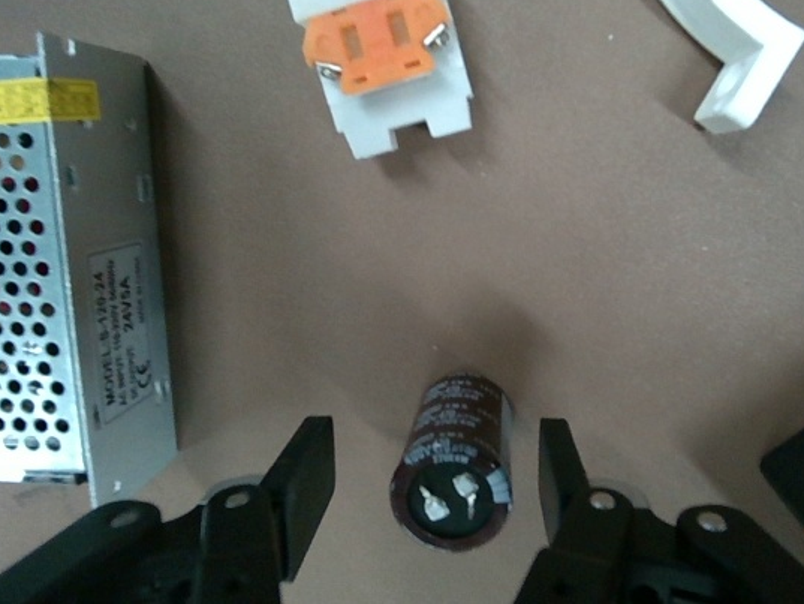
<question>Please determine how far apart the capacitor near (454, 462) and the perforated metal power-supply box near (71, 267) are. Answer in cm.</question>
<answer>10.5</answer>
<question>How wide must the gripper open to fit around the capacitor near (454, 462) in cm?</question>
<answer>2.6</answer>
